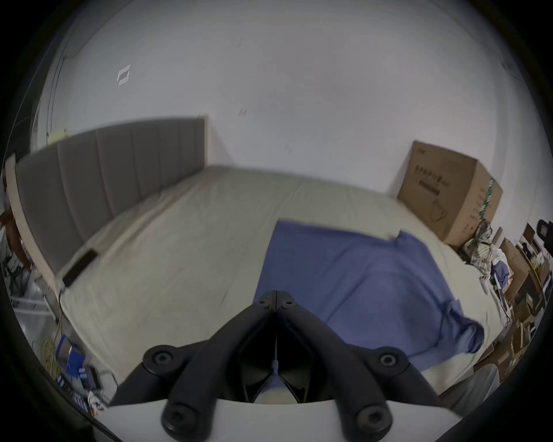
quick q: the point at (267, 112) under 48 centimetres from the cam? True or false?

False.

Is the point at (172, 181) out past 120 centimetres from the camera? True or false?

False.

How far does the point at (193, 297) lie from the point of view of this shot? Answer in cm.

26.2

Do you think the point at (246, 82) or the point at (390, 287) is closer to the camera?

point at (390, 287)

Any idea how far the point at (246, 82) is from the point at (267, 112)? Answer in cm.

27.1

